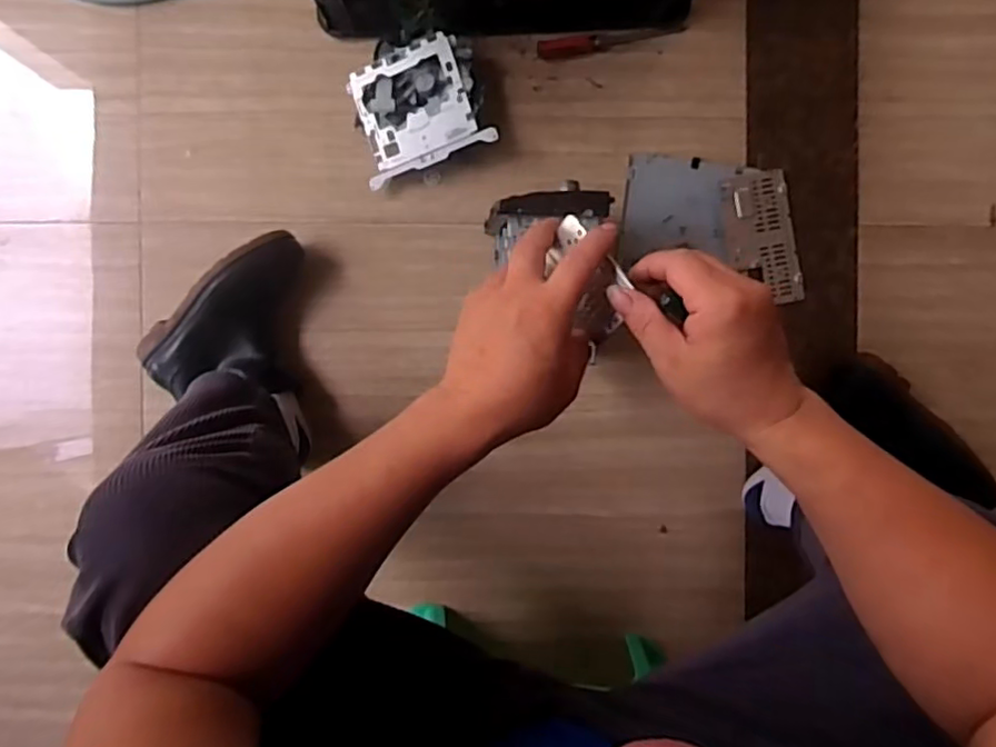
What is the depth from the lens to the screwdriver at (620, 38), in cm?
88.3
